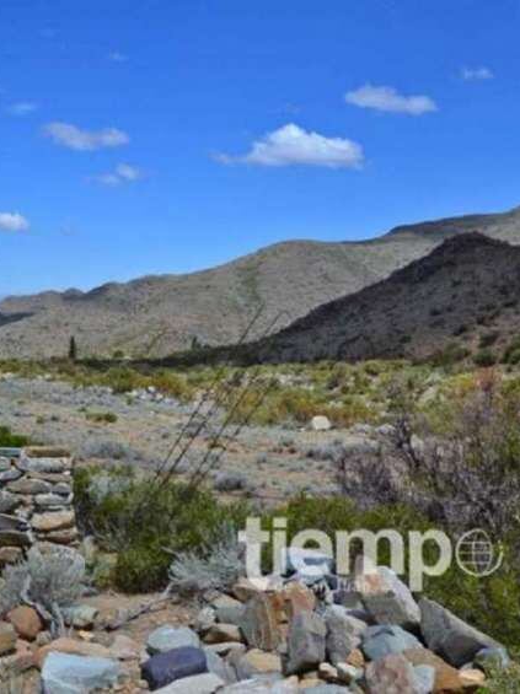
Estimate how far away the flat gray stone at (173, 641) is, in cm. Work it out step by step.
Endpoints: (146, 643), (198, 635)
True size ≈ 34.2 cm
Apparent size = √((198 − 146)² + (643 − 635)²) = 53 px
Focal length ≈ 1000 px
Distance from the camera = focal length × true size / apparent size = 1000 × 34.2 / 53 = 645.3 cm
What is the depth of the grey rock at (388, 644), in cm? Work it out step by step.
Endpoints: (362, 651), (416, 637)
True size ≈ 33.2 cm
Apparent size = √((416 − 362)² + (651 − 637)²) = 56 px
Distance from the camera = focal length × true size / apparent size = 1000 × 33.2 / 56 = 592.9 cm
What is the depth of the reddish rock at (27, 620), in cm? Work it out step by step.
Endpoints: (12, 608), (36, 638)
True size ≈ 28.4 cm
Apparent size = √((36 − 12)² + (638 − 608)²) = 38 px
Distance from the camera = focal length × true size / apparent size = 1000 × 28.4 / 38 = 747.4 cm
